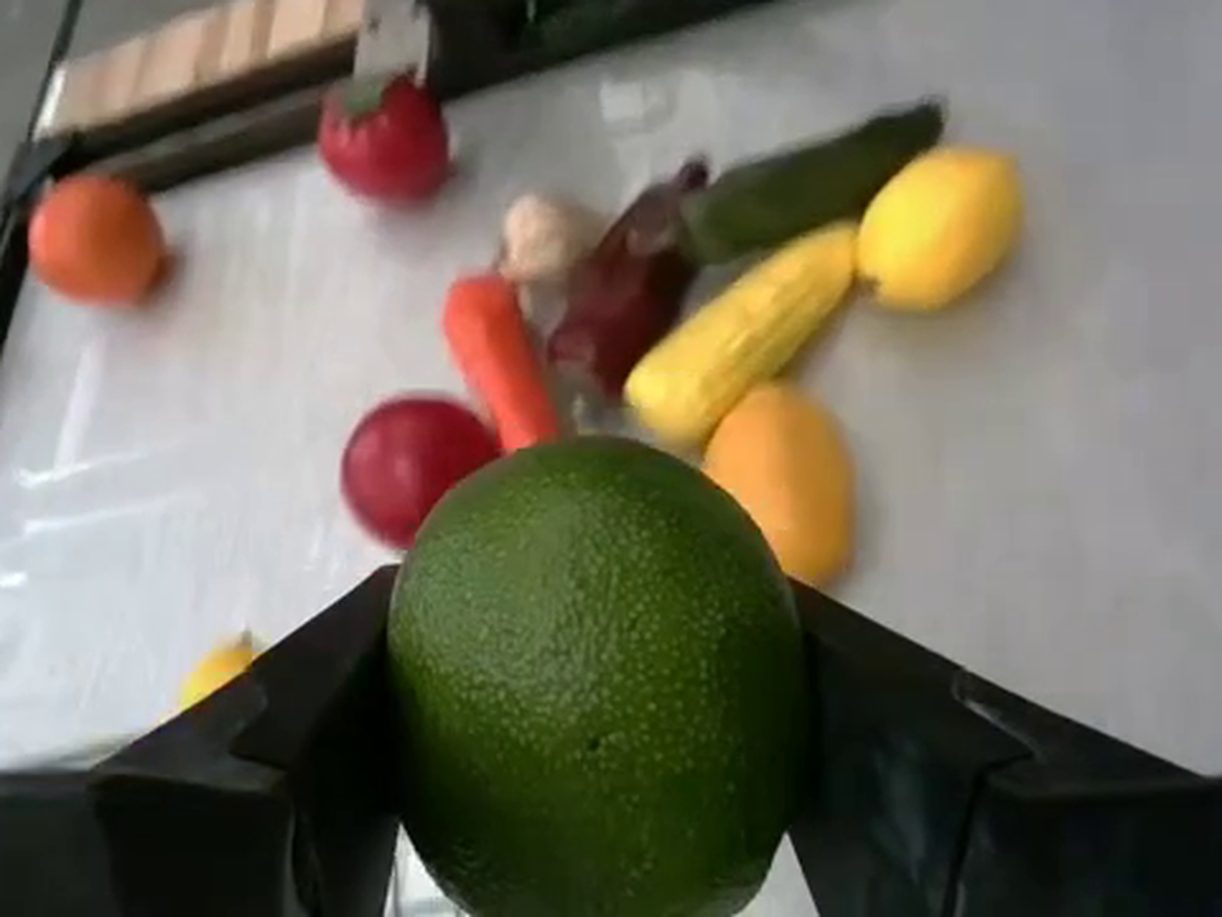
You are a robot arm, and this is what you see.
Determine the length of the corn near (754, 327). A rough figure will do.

4 in

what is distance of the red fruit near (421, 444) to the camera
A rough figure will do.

13 in

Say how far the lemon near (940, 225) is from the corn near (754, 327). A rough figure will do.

3 in

